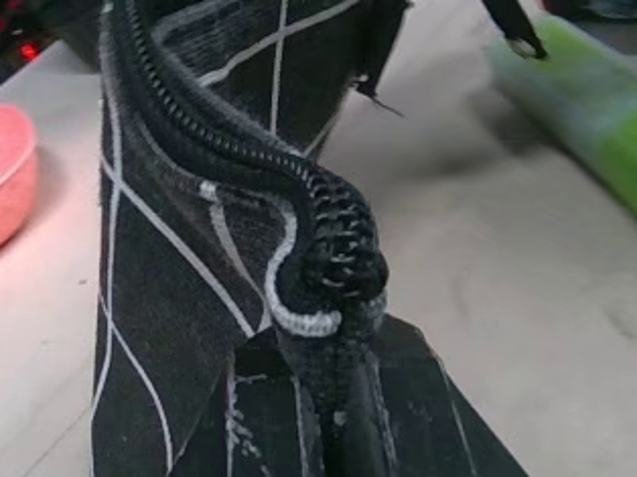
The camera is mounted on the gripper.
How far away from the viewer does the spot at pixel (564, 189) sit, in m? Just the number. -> 0.208
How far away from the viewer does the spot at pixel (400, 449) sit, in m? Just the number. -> 0.067
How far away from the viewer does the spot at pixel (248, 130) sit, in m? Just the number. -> 0.095
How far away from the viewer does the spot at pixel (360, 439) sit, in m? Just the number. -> 0.069
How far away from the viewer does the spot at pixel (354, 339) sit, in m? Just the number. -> 0.075
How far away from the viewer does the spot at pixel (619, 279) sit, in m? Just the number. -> 0.176
